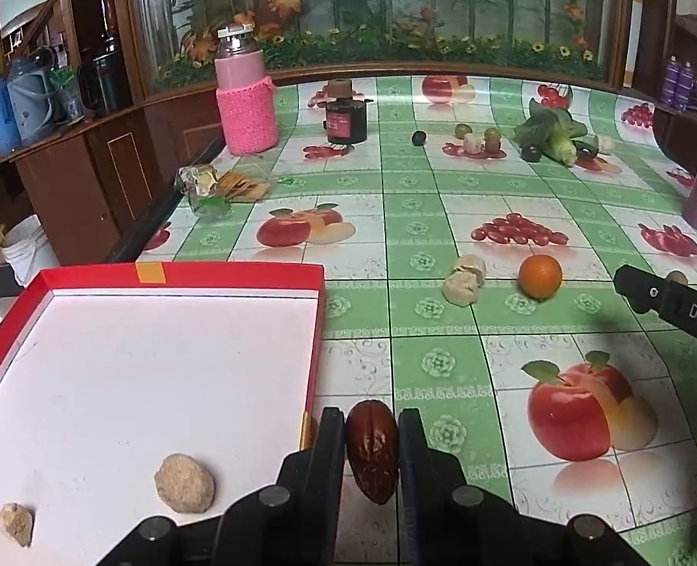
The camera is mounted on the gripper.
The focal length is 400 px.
### The walnut at pixel (184, 482) is how far from the camera?
6.1 inches

### Point (645, 282) is how far from the camera?
7.0 inches

### How far does point (508, 528) lie from the point of view of this shot?
2.3 inches

### Which is the closer of the two, point (505, 218) or point (213, 350)?
Point (213, 350)

### quick check: point (510, 468) or point (175, 103) closer to cam?
Point (510, 468)

### What's the z-distance of point (138, 455) from the camera?
7.2 inches

